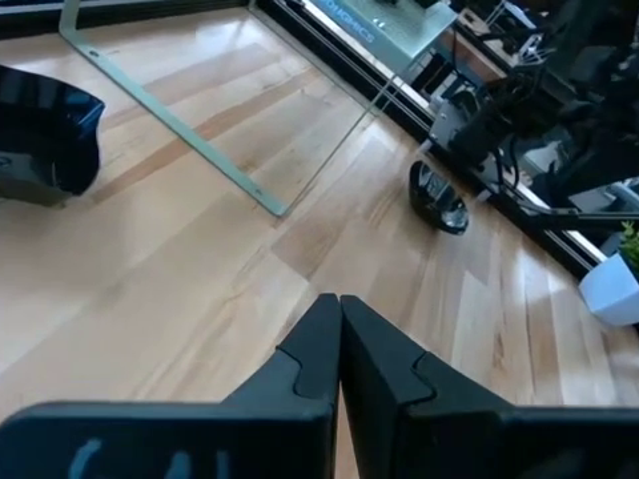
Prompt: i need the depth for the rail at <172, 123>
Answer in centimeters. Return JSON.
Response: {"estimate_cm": 33.9}

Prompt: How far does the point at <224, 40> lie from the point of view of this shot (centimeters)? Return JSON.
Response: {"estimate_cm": 48.0}

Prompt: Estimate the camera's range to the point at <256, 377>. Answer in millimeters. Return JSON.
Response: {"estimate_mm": 64}

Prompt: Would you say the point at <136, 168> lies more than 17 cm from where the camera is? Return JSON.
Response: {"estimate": true}

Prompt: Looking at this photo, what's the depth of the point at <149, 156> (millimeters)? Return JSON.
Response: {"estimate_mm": 305}

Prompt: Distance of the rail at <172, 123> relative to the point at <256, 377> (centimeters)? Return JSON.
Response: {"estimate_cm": 31.6}

